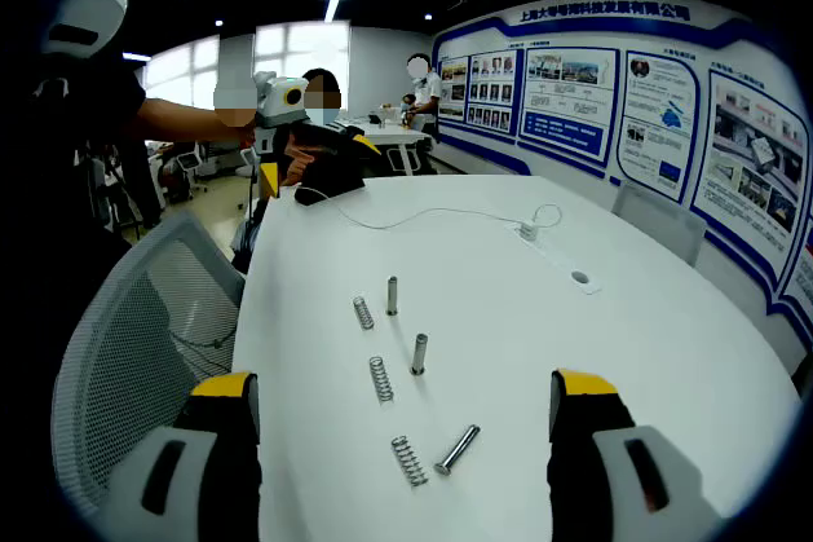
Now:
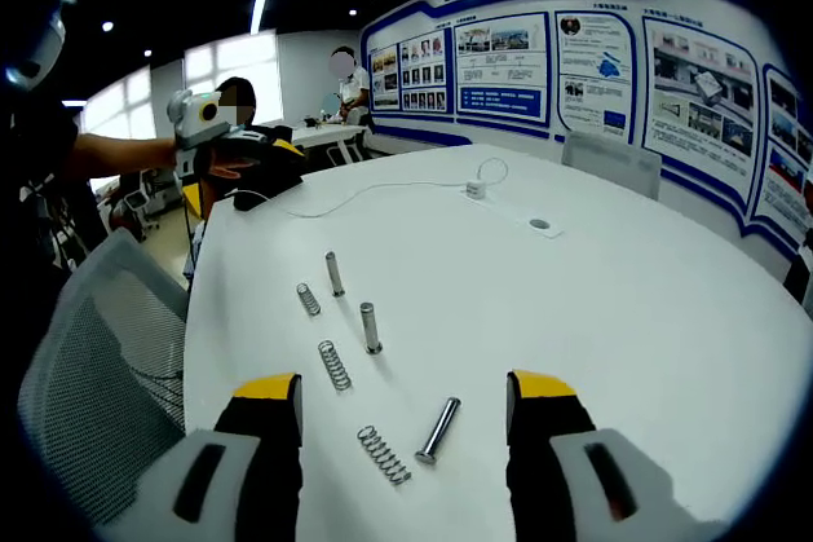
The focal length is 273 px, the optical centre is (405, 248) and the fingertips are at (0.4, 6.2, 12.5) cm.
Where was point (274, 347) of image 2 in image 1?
[324, 352]
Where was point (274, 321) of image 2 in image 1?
[328, 327]
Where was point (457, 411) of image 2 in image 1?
[475, 436]
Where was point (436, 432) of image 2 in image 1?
[455, 450]
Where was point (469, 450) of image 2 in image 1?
[479, 469]
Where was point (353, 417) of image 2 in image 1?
[390, 425]
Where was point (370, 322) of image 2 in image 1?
[421, 350]
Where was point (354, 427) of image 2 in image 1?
[390, 434]
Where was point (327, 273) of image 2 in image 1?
[386, 294]
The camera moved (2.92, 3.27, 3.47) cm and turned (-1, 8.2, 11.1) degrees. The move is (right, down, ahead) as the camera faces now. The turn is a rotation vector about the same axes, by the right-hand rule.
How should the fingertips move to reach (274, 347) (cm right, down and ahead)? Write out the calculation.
Same point in image 1: (324, 352)
Lens distortion: too large to triangulate
Estimated depth: about 25.3 cm
Right of the camera: about -13.9 cm
Down from the camera: about 10.6 cm
Offset = (right, down, depth) - fingertips = (-13.9, 10.6, 25.3) - (0.4, 6.2, 12.5) = (-14.3, 4.4, 12.8) cm
Between the fingers? no
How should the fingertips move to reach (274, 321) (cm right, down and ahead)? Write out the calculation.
Same point in image 1: (328, 327)
Lens distortion: too large to triangulate
Estimated depth: about 28.8 cm
Right of the camera: about -15.4 cm
Down from the camera: about 8.7 cm
Offset = (right, down, depth) - fingertips = (-15.4, 8.7, 28.8) - (0.4, 6.2, 12.5) = (-15.8, 2.5, 16.3) cm
Between the fingers? no
